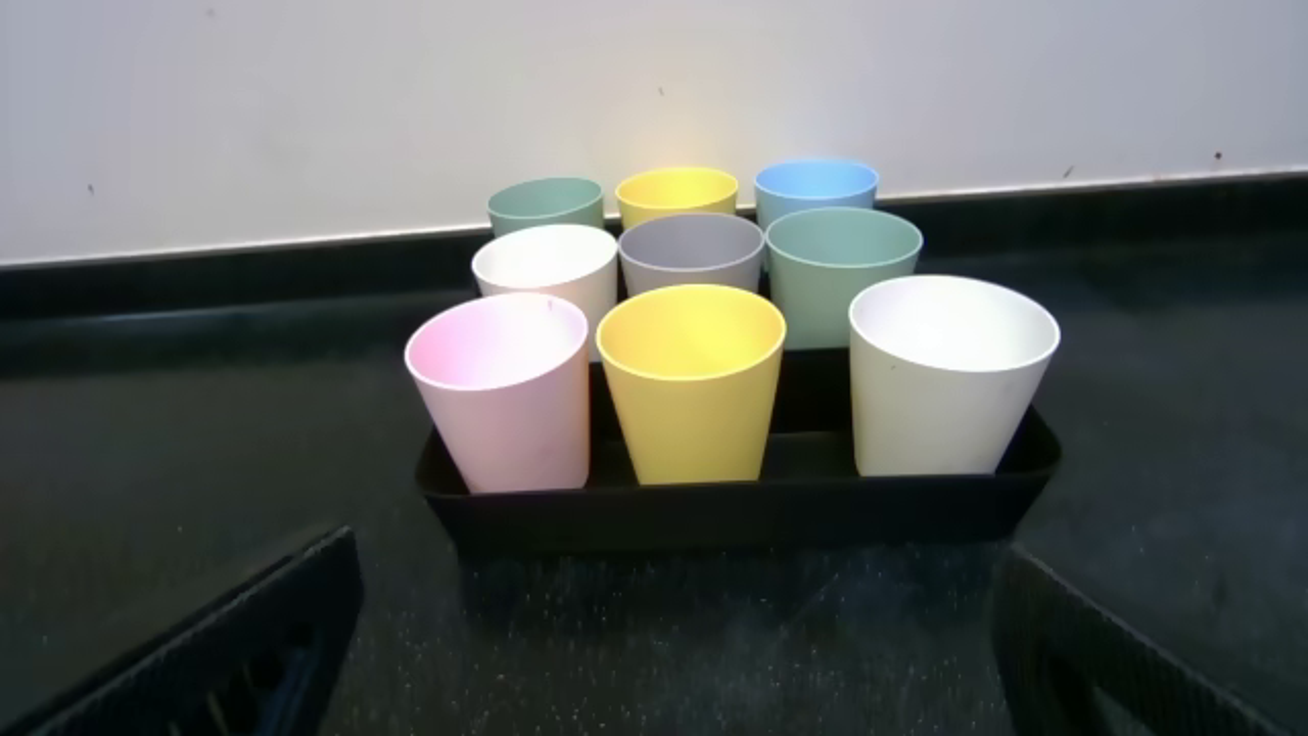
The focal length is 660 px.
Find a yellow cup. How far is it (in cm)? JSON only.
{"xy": [687, 338], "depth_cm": 33.8}
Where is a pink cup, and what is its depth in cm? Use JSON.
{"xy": [497, 364], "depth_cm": 33.5}
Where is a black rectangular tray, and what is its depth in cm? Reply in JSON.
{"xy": [810, 508], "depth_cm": 28.6}
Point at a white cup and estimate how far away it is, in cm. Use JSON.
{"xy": [951, 338], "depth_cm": 32.1}
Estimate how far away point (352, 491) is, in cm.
35.3
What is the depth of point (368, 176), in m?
0.555
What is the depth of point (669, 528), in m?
0.294
